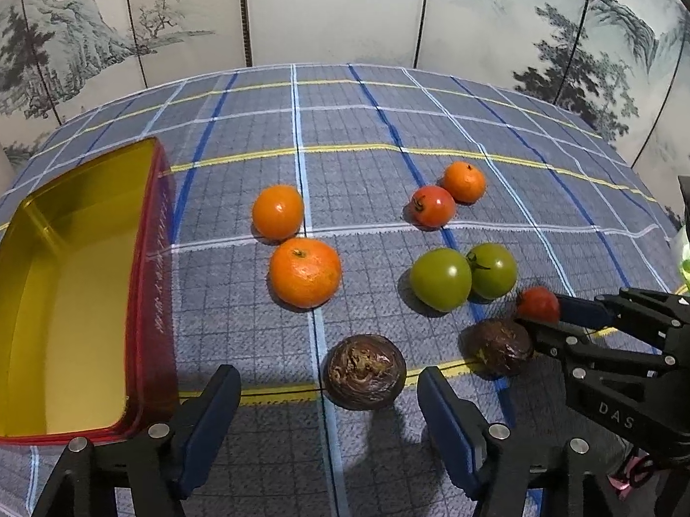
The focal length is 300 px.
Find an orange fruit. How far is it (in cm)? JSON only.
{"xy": [306, 268], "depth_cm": 15.7}
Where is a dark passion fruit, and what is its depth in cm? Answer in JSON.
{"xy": [363, 368], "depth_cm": 13.4}
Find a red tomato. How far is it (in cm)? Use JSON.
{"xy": [431, 208], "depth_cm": 19.8}
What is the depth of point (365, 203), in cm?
22.9
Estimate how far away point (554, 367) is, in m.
0.156
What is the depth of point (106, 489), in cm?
5.3
